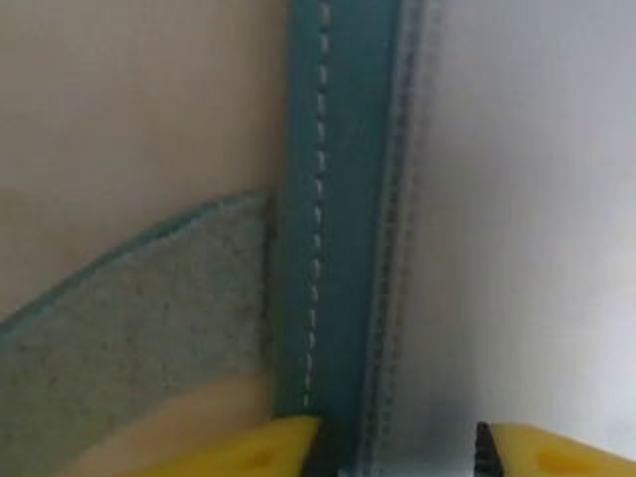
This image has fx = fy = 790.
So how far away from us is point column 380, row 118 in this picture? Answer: About 0.078 m
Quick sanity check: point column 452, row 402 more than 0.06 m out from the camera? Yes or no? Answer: Yes
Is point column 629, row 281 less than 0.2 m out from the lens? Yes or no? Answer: Yes
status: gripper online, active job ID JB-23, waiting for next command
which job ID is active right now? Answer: The active job ID is JB-23.
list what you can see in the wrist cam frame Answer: A teal stitched strip, a grey-green flap with a curved edge, a beige surface, a pale translucent panel and two yellow gripper fingertips.
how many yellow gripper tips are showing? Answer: Two yellow gripper tips are showing.
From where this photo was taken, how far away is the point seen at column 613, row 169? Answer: About 0.085 m
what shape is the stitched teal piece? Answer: Long, straight strip
